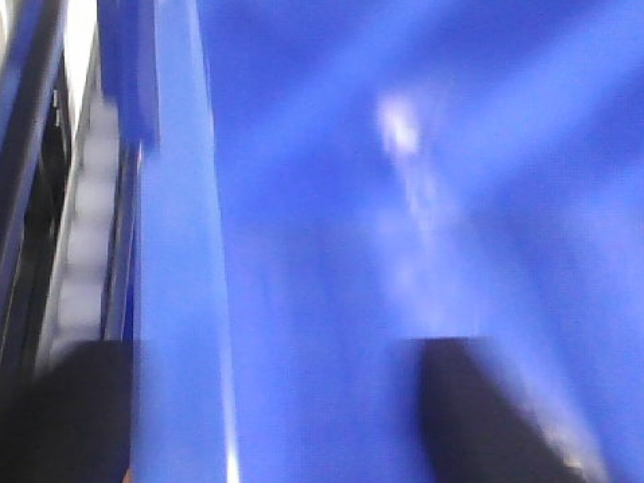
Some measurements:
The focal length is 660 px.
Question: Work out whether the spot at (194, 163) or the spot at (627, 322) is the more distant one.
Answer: the spot at (627, 322)

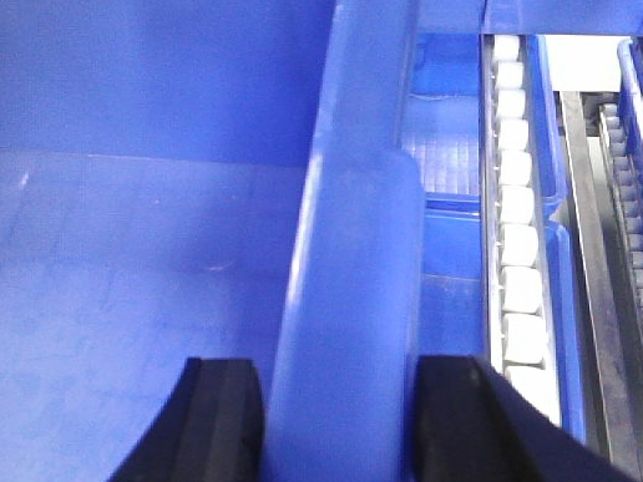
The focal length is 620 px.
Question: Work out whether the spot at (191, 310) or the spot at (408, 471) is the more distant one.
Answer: the spot at (191, 310)

